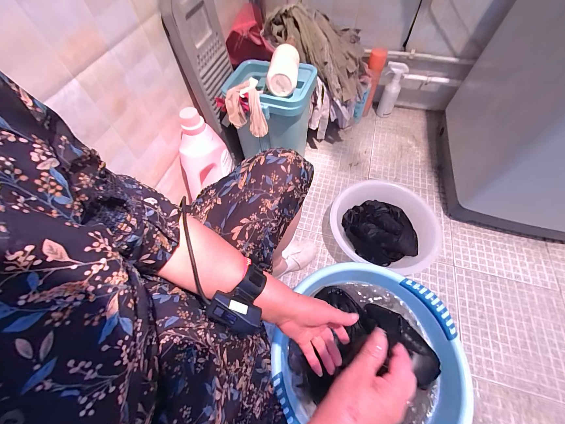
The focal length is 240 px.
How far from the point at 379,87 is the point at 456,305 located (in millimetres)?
918

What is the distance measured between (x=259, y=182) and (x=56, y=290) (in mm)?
272

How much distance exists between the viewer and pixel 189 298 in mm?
355

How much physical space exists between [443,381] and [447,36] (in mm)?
1113

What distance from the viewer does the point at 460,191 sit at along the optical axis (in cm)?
78.1

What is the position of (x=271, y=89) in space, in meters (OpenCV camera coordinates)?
(-0.028, -0.307, 0.603)

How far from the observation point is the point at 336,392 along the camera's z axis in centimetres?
25.8

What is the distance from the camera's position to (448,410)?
18.78 inches

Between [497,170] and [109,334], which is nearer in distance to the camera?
[109,334]

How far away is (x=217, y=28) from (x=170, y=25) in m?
0.170

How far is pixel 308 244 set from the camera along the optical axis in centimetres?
78.9

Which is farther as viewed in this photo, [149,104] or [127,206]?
[149,104]

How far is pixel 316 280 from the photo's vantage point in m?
0.608

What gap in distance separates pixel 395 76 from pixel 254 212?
950 mm

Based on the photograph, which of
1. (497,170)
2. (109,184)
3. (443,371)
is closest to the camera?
(109,184)

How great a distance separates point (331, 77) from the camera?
2.623 feet

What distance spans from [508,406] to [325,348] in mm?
547

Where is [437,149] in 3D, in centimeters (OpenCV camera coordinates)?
(66.0, -26.8, 102.1)

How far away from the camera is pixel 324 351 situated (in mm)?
422

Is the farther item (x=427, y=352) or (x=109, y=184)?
(x=427, y=352)

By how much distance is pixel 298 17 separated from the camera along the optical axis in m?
0.750

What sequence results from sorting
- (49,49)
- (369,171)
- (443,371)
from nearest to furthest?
(49,49) → (443,371) → (369,171)

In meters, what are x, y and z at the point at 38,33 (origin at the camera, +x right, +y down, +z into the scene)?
(-0.349, -0.256, 0.343)
